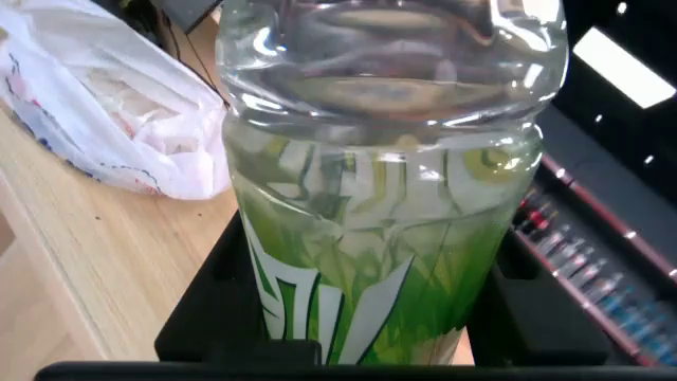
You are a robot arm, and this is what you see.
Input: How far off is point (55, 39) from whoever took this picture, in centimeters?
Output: approximately 46.2 centimeters
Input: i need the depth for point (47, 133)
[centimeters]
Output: approximately 36.0 centimeters
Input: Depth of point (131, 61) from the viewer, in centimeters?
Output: approximately 54.1 centimeters
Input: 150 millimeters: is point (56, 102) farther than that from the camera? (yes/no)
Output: yes
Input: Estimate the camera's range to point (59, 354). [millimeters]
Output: approximately 284 millimeters
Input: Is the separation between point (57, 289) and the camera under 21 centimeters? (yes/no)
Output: no
